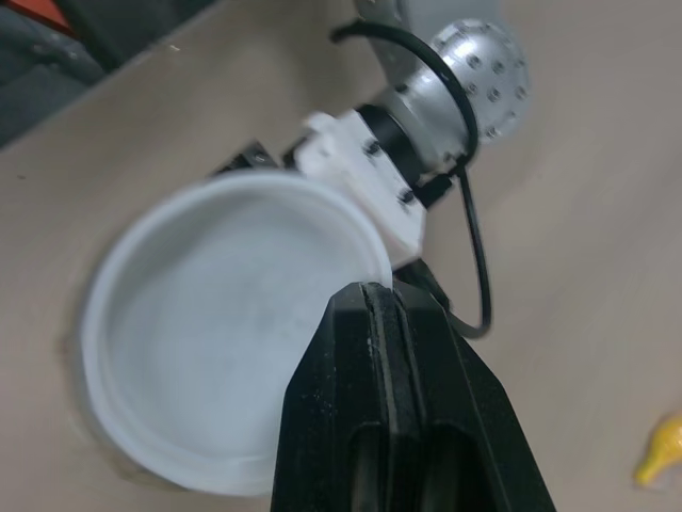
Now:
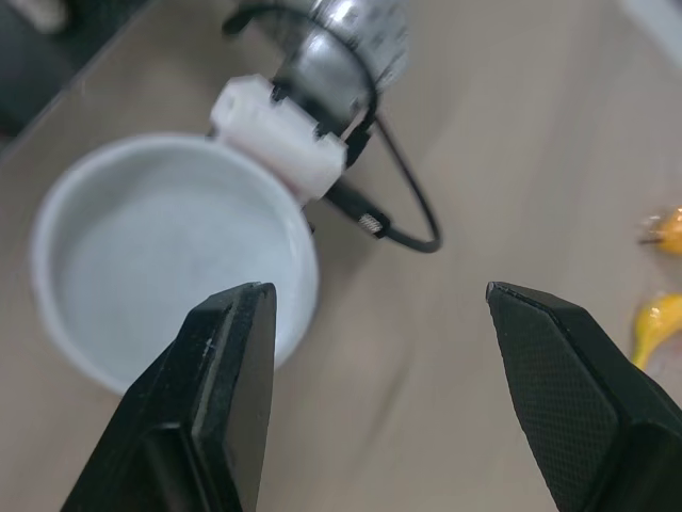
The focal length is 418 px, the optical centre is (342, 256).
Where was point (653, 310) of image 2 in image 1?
[679, 429]
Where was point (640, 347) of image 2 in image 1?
[653, 459]
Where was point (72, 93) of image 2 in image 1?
[163, 48]
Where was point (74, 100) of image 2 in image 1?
[162, 57]
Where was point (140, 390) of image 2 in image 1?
on the gripper
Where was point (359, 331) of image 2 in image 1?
hidden
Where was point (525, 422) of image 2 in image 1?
on the gripper
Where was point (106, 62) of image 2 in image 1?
[205, 23]
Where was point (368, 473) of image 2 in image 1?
out of view
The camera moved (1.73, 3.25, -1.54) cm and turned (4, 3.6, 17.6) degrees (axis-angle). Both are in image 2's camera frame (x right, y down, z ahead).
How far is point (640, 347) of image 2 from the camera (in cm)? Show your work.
Same point in image 1: (653, 459)
Lens distortion: small
Corrected for the turn = (653, 459) rotated by (-4, -3.6, -17.6) degrees = (671, 386)
Parallax in y = 386 - 347 = 39 px
Pixels from centre = 386 - 256 = 130 px
Depth = (focal length × move down - pixels from centre × move ahead) / parallax = (418 × 3.25 - 130 × (-1.54)) / 39 = (1358.5 - (-200.2)) / 39 = 1558.7 / 39 = 40.0 cm
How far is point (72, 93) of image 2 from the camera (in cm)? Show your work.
Same point in image 1: (163, 48)
Lens distortion: small
Corrected for the turn = (163, 48) rotated by (-4, -3.6, -17.6) degrees = (86, 144)
Parallax in y = 144 - 93 = 51 px
Pixels from centre = 144 - 256 = -112 px
Depth = (focal length × move down - pixels from centre × move ahead) / parallax = (418 × 3.25 - (-112) × (-1.54)) / 51 = (1358.5 - 172.48) / 51 = 1186.02 / 51 = 23.3 cm
